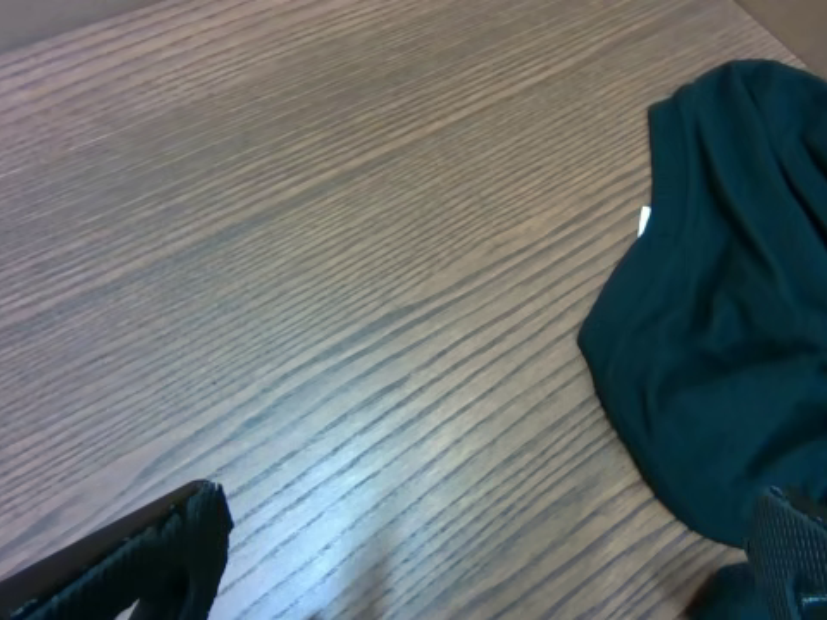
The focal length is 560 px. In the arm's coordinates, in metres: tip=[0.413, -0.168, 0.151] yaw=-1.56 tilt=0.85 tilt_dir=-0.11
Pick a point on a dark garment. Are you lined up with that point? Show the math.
Dark garment: pixel (812, 333)
Where the gripper would land if lowered vertically: (441, 534)
Gap right in the image: about 0.178 m
Gap up in the image: about 0.093 m
Image right, in the arm's axes = (cos(yaw), sin(yaw)) = (cos(-1.56), sin(-1.56)) = (0.011, -1.000)
Image up, in the arm's axes = (-sin(yaw), cos(yaw)) = (1.000, 0.011)
Move = gap right * image right + gap up * image up = 0.178 * (0.011, -1.000) + 0.093 * (1.000, 0.011) = (0.095, -0.177) m
Target = tip + move = (0.413, -0.168) + (0.095, -0.177) = (0.508, -0.345) m
Distance to move = sqrt(0.095^2 + (-0.177)^2) = 0.201 m
Lined up (within 0.02 m)? 0.201 >= 0.02, so no
